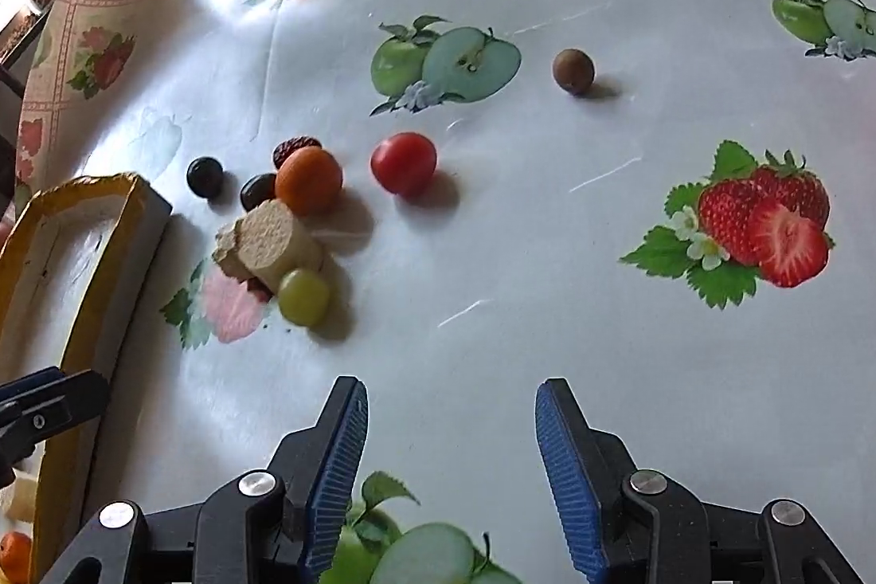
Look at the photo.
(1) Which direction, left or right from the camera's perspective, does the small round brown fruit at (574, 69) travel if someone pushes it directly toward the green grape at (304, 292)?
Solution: left
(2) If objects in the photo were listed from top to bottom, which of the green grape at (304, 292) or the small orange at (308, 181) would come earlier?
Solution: the small orange
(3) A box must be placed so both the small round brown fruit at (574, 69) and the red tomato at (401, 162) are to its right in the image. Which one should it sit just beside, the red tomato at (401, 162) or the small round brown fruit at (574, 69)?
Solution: the red tomato
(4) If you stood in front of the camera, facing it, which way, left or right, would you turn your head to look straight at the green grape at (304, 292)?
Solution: right
